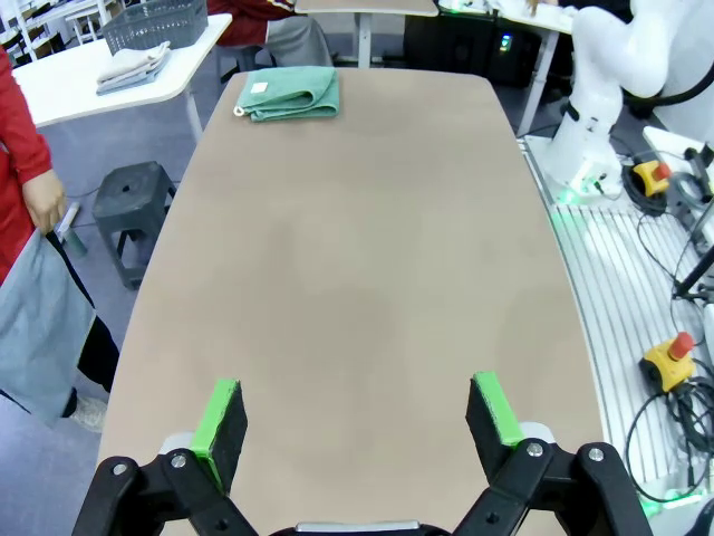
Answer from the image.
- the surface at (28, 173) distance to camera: 507 millimeters
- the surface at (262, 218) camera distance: 582 millimeters
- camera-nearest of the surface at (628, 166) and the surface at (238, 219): the surface at (238, 219)
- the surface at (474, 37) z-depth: 1654 millimeters
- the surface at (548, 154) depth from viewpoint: 843 millimeters
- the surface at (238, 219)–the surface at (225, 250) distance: 60 millimeters
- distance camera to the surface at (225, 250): 548 millimeters
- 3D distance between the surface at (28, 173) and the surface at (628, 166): 1305 millimeters
